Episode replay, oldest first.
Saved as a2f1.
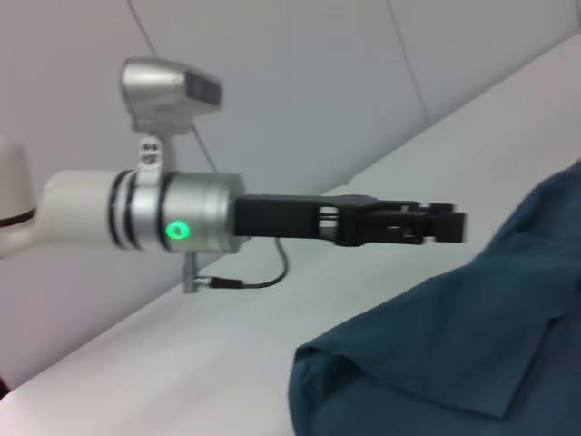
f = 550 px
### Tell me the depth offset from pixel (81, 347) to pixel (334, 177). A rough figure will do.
14 cm.

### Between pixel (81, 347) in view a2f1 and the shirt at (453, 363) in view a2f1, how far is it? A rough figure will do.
59 cm.

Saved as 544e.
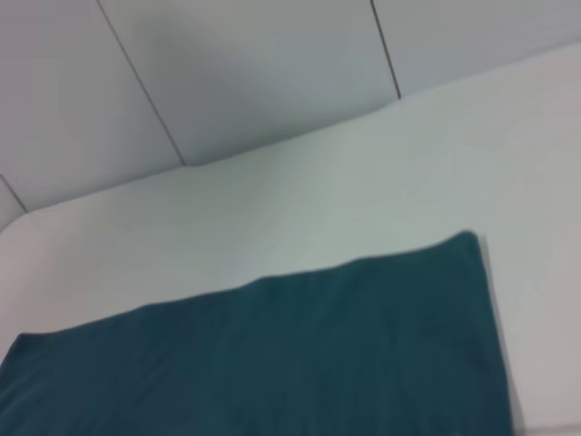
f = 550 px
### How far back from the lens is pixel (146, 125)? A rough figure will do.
96 cm.

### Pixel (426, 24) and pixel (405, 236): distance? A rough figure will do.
37 cm.

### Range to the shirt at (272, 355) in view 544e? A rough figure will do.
47 cm.

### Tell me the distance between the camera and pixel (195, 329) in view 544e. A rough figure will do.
55 cm.

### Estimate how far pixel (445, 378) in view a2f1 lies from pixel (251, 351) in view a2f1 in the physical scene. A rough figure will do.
24 cm.

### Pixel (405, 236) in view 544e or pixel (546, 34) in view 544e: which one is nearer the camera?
Pixel (405, 236) in view 544e.

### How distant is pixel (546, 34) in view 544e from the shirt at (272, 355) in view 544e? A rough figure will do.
59 cm.

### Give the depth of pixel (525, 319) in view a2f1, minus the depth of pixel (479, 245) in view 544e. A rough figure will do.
-7 cm.

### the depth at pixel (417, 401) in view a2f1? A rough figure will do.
40 cm.

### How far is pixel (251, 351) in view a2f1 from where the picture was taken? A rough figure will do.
58 cm.

